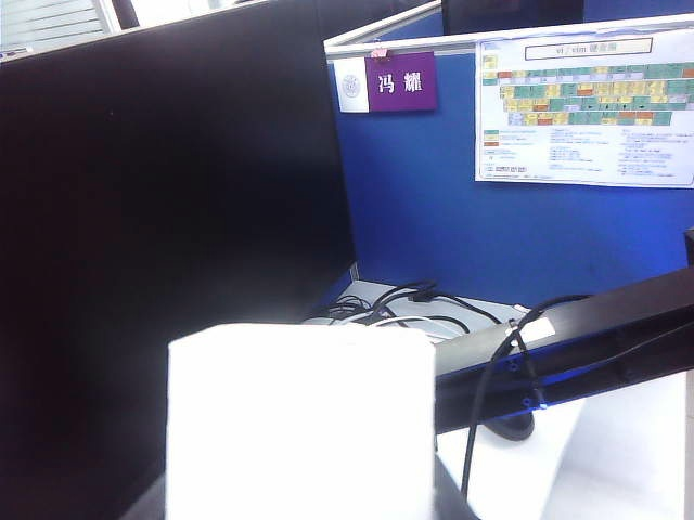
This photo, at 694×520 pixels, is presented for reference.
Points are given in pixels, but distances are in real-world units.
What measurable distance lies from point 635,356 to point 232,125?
1.274 ft

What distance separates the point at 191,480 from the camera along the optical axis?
80 millimetres

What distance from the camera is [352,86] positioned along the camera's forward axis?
2.686ft

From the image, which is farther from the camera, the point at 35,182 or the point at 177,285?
the point at 177,285

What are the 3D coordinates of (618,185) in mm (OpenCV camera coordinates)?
(375, -108, 707)

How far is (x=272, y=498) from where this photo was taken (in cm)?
8.3

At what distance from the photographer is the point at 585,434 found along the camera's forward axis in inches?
24.68

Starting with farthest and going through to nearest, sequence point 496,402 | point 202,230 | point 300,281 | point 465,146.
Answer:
1. point 465,146
2. point 300,281
3. point 202,230
4. point 496,402

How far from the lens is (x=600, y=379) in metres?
0.301

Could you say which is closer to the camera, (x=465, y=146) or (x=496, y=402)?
(x=496, y=402)

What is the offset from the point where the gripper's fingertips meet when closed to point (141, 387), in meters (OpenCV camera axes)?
(-0.174, 0.070, 0.328)

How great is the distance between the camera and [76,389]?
0.370 meters

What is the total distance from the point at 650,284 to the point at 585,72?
1.488 feet

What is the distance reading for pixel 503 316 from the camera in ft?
2.843

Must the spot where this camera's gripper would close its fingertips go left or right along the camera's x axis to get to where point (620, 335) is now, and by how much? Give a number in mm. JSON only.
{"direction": "right", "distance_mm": 164}

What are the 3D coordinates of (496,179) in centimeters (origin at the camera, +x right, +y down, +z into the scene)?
(22.3, -13.1, 78.7)

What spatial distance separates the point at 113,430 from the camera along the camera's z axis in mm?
405

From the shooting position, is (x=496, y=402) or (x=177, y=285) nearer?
(x=496, y=402)

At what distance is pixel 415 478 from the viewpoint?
8.2cm

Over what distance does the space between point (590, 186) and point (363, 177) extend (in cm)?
37.4

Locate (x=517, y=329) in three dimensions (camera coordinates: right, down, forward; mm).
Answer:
(102, 43, 310)

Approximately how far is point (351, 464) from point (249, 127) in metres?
0.462

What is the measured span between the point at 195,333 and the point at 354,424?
416 millimetres

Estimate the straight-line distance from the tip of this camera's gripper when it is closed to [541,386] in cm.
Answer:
24.5

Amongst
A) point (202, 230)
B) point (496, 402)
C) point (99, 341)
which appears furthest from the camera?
point (202, 230)

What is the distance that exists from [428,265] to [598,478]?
1.492 ft

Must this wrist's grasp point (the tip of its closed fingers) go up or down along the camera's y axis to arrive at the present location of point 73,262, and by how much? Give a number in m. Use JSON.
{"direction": "up", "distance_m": 0.037}
